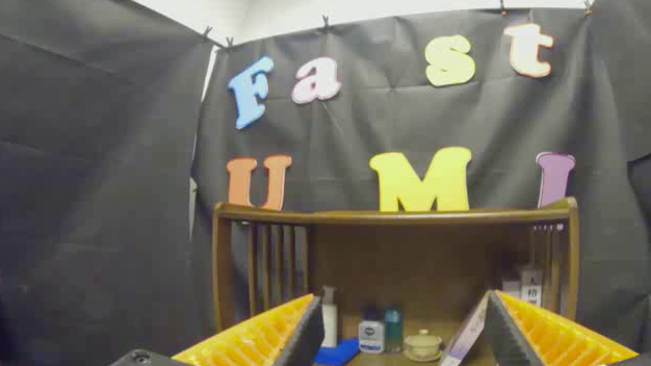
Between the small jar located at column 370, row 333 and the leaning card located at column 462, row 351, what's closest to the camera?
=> The leaning card
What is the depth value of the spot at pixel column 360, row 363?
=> Approx. 67.6 cm
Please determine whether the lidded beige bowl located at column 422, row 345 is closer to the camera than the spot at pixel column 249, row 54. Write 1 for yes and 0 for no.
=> 1
